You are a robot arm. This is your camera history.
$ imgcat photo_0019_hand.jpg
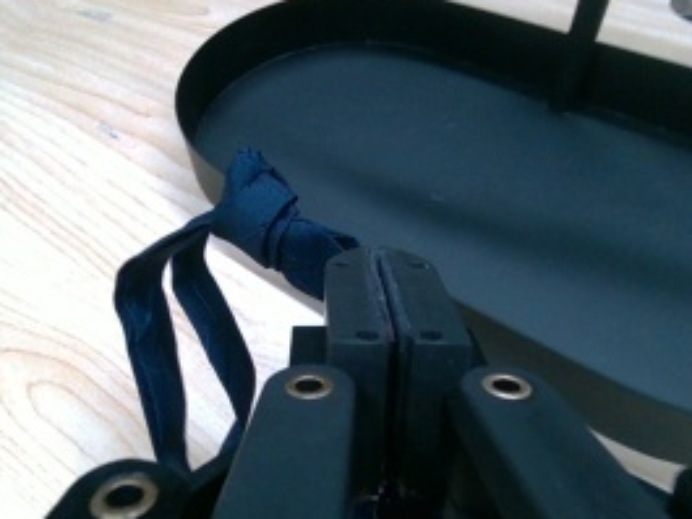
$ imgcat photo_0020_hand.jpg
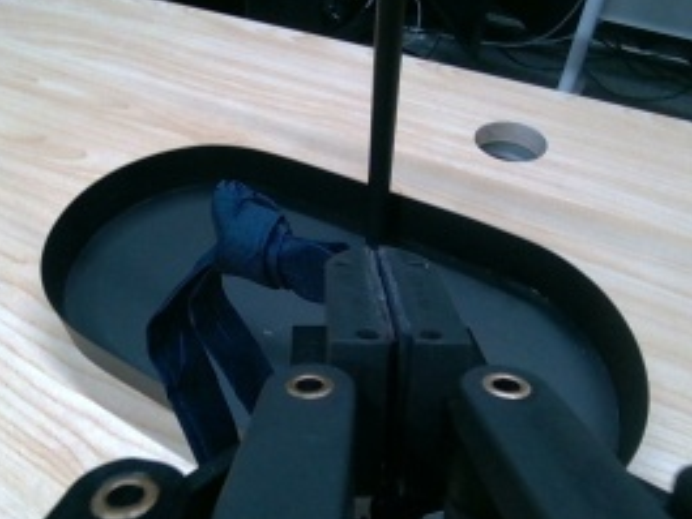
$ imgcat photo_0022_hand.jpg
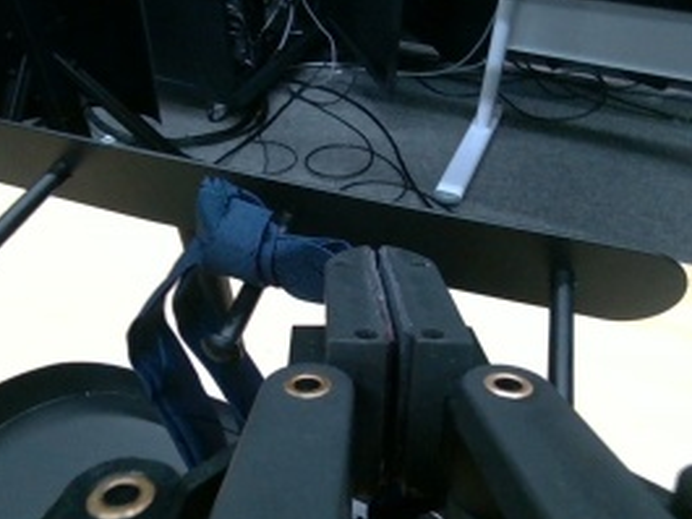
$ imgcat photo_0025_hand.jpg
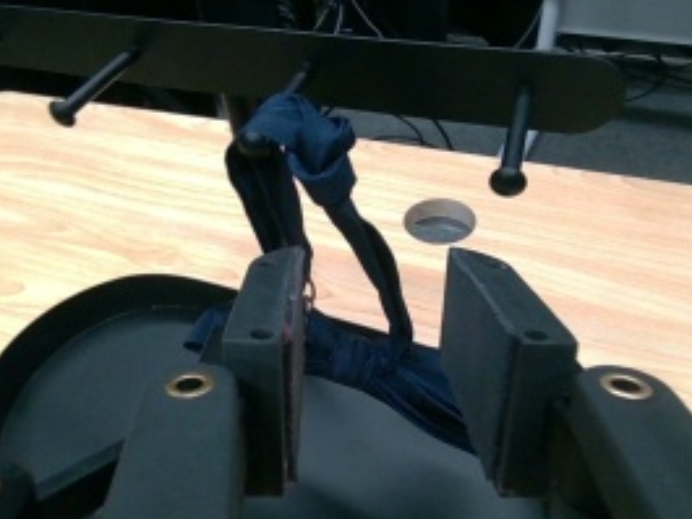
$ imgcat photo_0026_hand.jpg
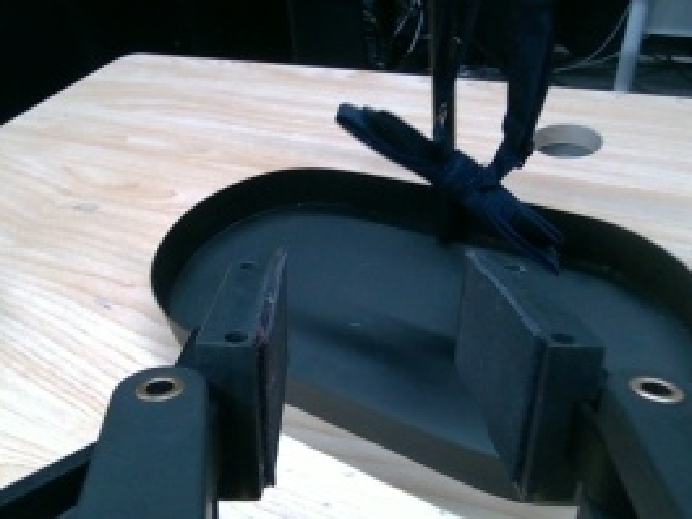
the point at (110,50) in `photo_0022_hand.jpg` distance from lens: 145.0cm.
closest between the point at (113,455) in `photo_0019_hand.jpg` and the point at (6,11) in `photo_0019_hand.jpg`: The point at (113,455) in `photo_0019_hand.jpg`.
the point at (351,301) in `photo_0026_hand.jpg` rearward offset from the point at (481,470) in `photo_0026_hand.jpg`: 10.0cm.
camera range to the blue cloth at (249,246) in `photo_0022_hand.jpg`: 11.4cm.
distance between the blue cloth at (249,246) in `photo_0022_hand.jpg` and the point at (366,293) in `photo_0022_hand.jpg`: 3.3cm.
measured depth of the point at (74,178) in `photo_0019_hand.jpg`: 25.6cm.
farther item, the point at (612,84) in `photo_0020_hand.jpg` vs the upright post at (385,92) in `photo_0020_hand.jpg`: The point at (612,84) in `photo_0020_hand.jpg`.
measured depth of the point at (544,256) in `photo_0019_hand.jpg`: 21.4cm.
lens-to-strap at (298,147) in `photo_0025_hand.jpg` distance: 16.3cm.
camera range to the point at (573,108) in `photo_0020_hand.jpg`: 43.0cm.
